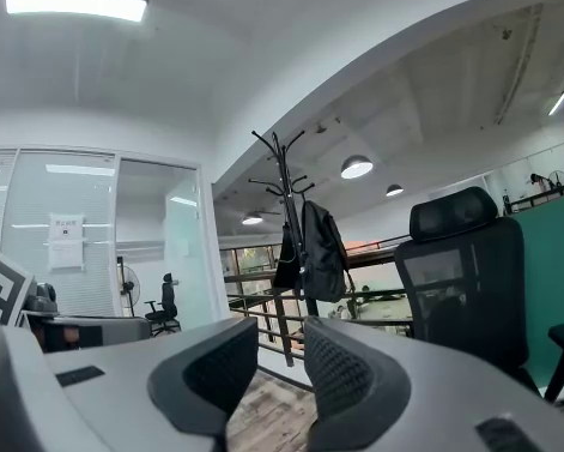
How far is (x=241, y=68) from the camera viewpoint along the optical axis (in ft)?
5.814

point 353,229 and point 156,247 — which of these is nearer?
point 156,247

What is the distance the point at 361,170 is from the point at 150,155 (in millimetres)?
2876

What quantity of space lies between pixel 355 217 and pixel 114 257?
662.7cm

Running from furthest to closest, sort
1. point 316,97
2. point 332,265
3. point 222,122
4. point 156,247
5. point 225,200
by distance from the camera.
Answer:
point 225,200, point 156,247, point 222,122, point 316,97, point 332,265

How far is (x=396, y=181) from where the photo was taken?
479.7 cm

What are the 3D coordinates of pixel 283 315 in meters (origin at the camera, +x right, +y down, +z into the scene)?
(0.012, 0.776, 1.465)

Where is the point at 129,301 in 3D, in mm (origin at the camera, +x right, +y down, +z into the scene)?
(-2821, 1394, 2615)

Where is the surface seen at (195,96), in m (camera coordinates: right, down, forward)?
(-1.230, -1.869, 2.143)

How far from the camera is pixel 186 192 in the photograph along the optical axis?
2.154 m

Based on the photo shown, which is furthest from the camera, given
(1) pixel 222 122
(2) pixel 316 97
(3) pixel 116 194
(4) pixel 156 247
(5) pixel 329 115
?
(4) pixel 156 247

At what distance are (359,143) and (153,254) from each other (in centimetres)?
542.5

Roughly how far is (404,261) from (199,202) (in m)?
1.986

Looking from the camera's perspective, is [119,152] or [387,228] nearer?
[119,152]

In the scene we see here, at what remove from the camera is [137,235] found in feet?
10.978

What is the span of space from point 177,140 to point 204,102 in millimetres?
910

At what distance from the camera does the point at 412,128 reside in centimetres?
348.8

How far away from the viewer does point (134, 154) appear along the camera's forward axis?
1559mm

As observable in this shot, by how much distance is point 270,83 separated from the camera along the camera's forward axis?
1.448 m

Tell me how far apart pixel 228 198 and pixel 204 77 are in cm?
347.1

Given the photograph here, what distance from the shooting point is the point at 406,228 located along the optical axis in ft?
16.788

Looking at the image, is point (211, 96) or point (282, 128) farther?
point (211, 96)

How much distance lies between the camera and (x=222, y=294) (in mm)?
1783
